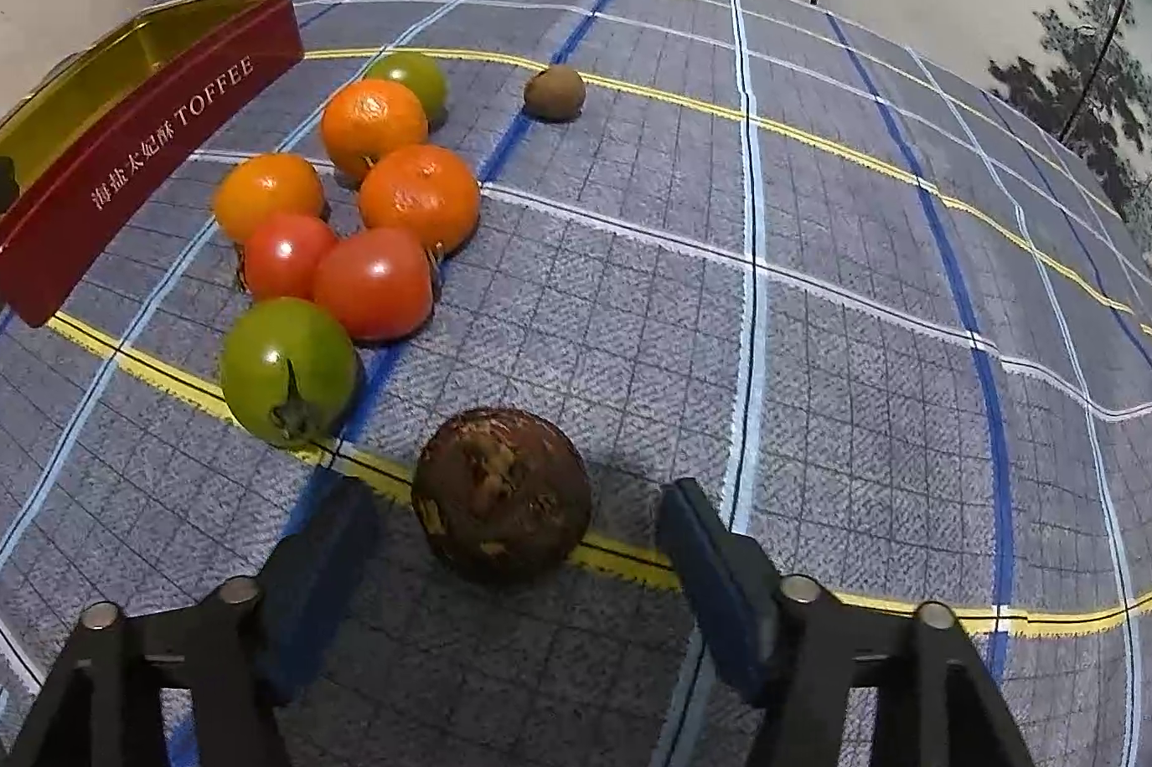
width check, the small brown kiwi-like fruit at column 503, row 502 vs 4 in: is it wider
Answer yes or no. no
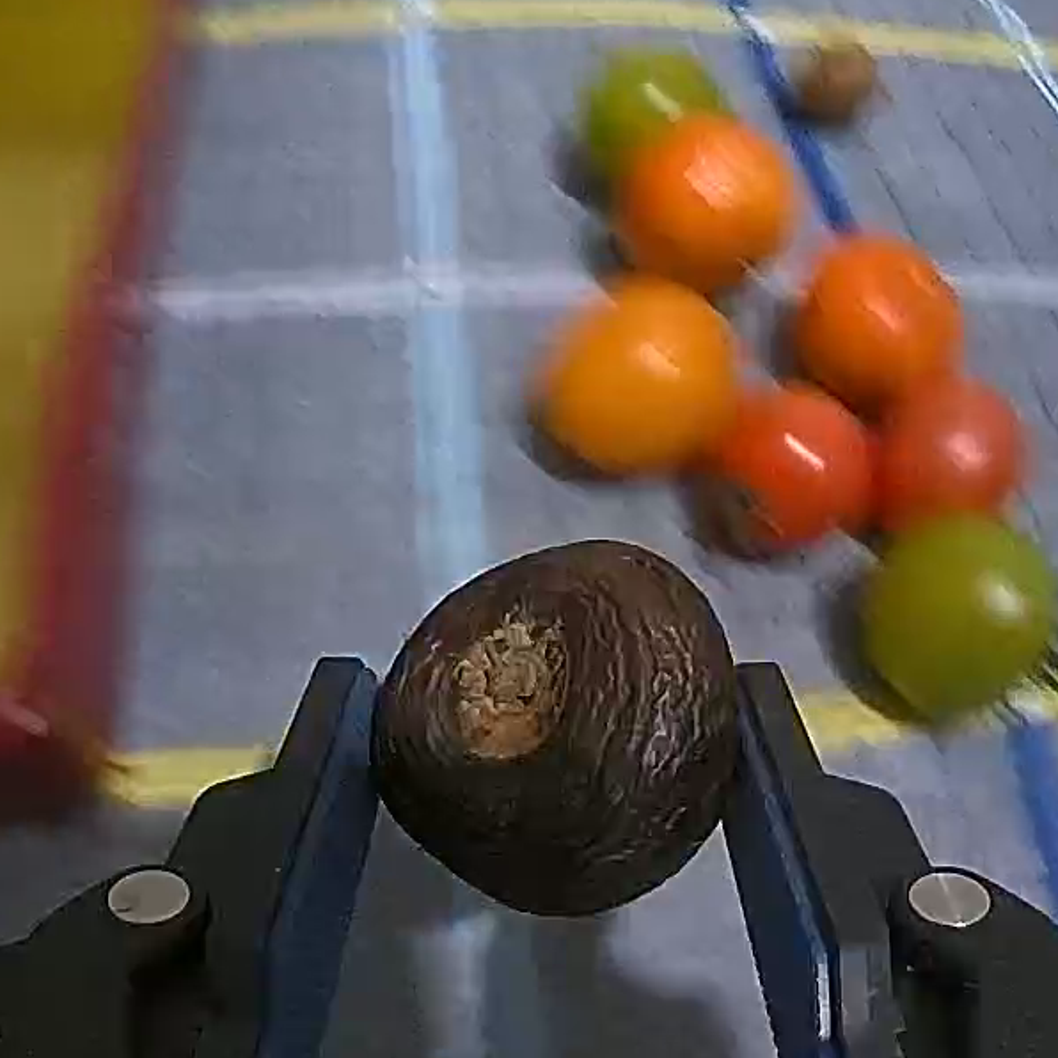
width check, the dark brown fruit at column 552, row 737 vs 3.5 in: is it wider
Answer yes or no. no
